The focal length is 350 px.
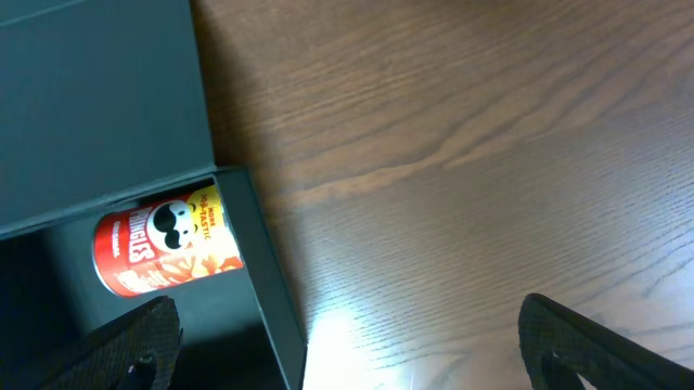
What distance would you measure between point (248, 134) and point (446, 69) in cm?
17.9

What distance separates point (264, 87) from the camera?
300mm

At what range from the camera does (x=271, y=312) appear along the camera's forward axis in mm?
262

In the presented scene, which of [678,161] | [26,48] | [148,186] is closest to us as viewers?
[148,186]

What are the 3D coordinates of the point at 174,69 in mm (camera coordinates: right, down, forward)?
(-122, -89, 250)

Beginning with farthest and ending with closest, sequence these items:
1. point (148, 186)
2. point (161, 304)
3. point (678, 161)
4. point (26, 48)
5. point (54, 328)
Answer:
point (678, 161)
point (54, 328)
point (26, 48)
point (148, 186)
point (161, 304)

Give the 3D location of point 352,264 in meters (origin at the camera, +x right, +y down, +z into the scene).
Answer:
(0.008, 0.065, 0.322)

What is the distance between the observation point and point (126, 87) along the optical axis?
251 mm

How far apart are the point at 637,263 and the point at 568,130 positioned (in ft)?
0.477

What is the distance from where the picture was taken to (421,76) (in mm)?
303

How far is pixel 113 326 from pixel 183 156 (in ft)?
0.573

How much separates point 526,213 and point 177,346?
31.0 centimetres

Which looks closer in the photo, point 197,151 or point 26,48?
point 197,151

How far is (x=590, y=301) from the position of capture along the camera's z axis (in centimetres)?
33.3

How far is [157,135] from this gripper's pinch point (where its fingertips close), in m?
0.203

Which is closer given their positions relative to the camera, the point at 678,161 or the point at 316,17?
the point at 316,17

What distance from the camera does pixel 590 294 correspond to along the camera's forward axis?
332 mm

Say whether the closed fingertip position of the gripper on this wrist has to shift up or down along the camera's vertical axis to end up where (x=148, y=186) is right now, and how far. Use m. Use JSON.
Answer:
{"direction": "up", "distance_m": 0.039}

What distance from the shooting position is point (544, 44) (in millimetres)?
302

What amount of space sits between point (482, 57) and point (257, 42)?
19.2cm

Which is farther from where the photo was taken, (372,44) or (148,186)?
(372,44)

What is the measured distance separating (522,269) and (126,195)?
33.1 centimetres

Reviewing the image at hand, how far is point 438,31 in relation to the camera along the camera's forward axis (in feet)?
0.979

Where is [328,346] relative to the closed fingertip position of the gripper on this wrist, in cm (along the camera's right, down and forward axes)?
(-1.5, 10.9, 23.6)

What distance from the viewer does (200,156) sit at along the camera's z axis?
229 millimetres

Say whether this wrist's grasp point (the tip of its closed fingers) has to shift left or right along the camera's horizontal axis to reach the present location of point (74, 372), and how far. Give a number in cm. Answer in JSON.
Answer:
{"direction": "left", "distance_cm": 4.6}

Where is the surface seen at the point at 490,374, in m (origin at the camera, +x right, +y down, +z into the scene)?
(0.143, 0.176, 0.339)
